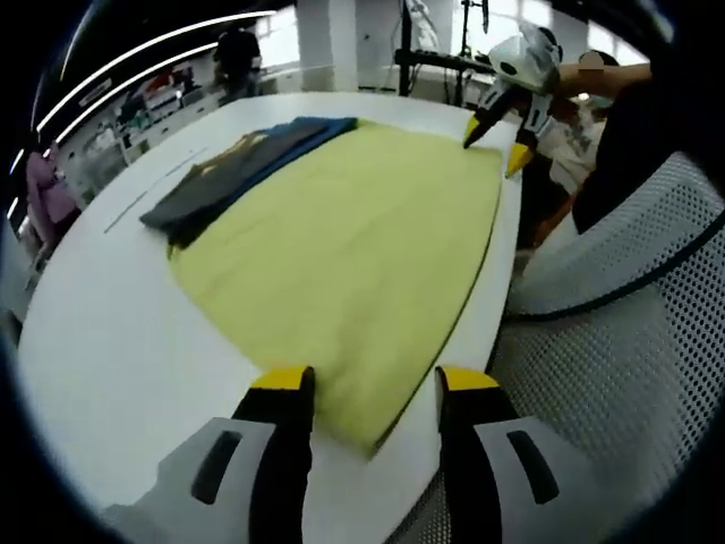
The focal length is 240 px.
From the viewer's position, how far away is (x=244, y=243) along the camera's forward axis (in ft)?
0.606

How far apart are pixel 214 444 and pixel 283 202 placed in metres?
0.213

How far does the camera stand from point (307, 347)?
131 mm

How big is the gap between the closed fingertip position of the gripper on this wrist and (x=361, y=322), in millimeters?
25

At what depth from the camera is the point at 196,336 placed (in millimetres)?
132

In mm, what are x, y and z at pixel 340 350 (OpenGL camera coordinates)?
(-18, -48, -131)

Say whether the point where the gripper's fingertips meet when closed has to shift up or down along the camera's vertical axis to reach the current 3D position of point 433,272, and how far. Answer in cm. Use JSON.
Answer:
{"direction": "up", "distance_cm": 4.6}

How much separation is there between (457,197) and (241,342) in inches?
8.73

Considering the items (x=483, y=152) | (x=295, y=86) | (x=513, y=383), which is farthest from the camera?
(x=295, y=86)

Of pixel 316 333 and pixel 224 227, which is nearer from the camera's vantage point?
pixel 316 333

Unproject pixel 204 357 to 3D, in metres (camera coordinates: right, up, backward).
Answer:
(-0.112, -0.060, -0.123)

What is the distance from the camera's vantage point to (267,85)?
2024mm

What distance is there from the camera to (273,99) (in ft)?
2.121

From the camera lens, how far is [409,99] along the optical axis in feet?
1.712

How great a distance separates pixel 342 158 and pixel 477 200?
0.167 metres

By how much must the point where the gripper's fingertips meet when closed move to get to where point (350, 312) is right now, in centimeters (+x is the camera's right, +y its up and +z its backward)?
(-1.1, 2.3, -2.2)

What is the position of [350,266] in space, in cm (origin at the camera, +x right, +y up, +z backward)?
(-1.5, 0.0, -16.8)

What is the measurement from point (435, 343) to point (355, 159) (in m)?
0.231

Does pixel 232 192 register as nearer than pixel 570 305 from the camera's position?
No

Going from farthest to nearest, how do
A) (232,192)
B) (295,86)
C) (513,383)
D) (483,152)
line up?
(295,86) > (483,152) > (232,192) > (513,383)

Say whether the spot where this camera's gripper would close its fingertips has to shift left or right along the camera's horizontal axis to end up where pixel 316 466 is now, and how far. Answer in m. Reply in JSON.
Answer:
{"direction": "left", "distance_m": 0.026}

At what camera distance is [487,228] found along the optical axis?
0.194 metres

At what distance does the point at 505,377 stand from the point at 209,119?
1.041 meters

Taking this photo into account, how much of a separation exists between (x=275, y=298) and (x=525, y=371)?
6.41 inches

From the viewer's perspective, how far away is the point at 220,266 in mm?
168

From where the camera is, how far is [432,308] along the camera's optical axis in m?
0.147

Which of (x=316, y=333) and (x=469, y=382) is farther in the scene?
(x=316, y=333)
